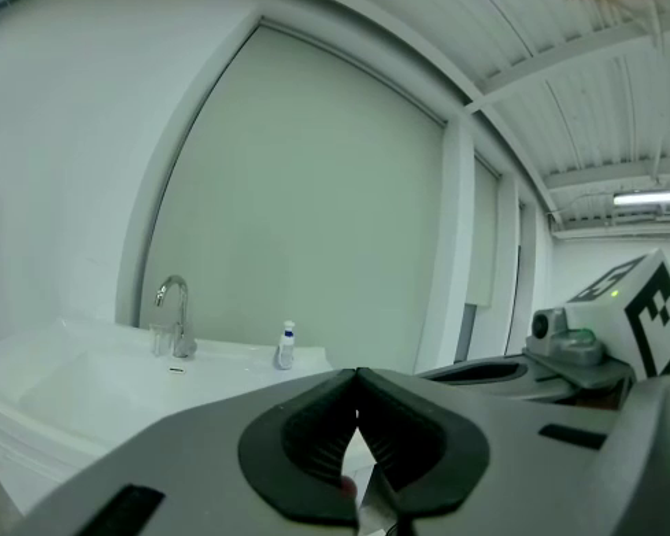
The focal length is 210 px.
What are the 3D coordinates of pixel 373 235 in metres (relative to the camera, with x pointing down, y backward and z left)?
(-0.174, -1.063, -0.199)

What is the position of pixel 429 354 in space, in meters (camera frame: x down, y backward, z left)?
(0.546, -1.158, -0.588)

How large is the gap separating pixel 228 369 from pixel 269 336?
0.279m

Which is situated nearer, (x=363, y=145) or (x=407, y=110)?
(x=363, y=145)

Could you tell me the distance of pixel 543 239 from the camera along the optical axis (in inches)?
80.22

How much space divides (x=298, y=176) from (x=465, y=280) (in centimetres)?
117.3

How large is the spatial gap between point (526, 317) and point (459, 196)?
1.947 meters

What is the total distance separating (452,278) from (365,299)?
581 millimetres

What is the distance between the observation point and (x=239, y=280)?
800mm

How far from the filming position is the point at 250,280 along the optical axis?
81.9cm

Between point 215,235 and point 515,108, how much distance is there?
2365mm

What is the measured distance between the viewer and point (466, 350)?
175.2 centimetres

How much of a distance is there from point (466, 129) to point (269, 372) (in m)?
2.017

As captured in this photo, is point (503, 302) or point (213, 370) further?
point (503, 302)

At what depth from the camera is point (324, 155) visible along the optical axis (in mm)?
948

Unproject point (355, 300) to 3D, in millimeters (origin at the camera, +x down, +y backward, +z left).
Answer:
(165, -1020, -101)

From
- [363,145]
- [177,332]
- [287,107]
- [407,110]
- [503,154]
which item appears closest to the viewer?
[177,332]

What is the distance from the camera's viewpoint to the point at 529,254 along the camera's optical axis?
195.8cm

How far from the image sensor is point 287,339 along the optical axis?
65.5 centimetres

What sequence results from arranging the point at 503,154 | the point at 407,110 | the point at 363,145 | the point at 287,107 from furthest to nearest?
1. the point at 503,154
2. the point at 407,110
3. the point at 363,145
4. the point at 287,107

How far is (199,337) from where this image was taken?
28.71 inches

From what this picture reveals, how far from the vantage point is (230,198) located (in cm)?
78.5

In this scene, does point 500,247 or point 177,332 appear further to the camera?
point 500,247
